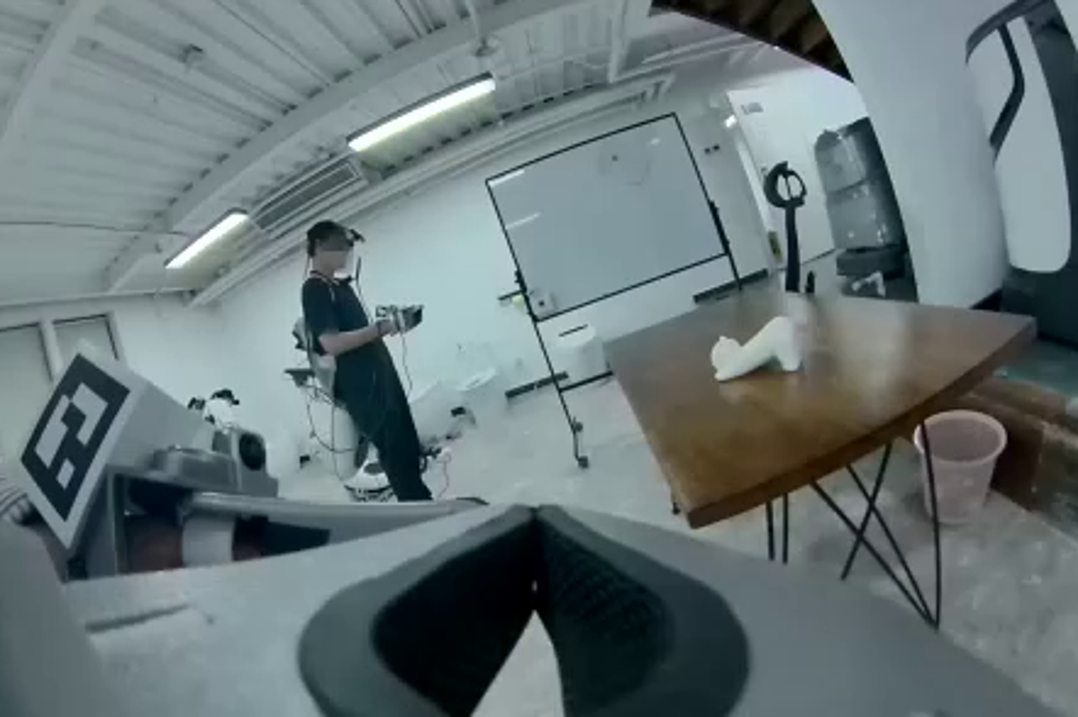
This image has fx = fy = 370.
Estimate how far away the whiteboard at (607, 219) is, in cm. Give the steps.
Real size ≈ 85.6 cm
Edges: (581, 146), (631, 286)
Size in pixels = sqrt((631 - 581)^2 + (286 - 146)^2) = 149 px
Distance = focal length * real size / size in pixels = 370 * 85.6 / 149 = 212.6 cm
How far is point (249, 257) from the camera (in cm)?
350.5
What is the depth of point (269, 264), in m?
3.73
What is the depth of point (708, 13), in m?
2.12
